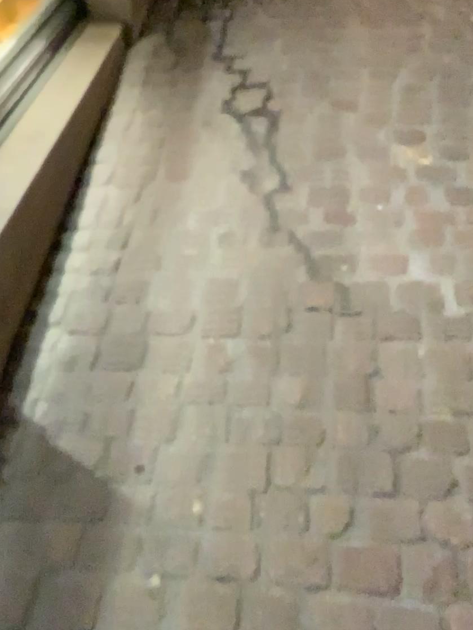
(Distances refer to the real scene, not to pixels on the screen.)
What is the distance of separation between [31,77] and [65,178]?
0.41m

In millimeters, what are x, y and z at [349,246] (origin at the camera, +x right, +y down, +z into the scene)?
(265, -161, 2183)

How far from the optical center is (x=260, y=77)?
294 cm

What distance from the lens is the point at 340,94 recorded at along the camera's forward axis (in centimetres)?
282

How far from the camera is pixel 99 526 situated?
1.55 metres

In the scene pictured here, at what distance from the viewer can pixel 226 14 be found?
3.37 m

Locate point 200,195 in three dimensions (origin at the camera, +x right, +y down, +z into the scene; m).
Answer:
(-0.09, -0.31, 2.39)

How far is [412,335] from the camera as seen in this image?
1912 mm

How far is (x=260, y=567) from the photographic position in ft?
4.82

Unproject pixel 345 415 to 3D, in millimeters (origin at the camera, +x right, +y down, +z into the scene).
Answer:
(203, 189, 1731)

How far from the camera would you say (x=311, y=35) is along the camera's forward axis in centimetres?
319

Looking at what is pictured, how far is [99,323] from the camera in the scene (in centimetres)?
200

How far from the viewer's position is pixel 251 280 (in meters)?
2.09
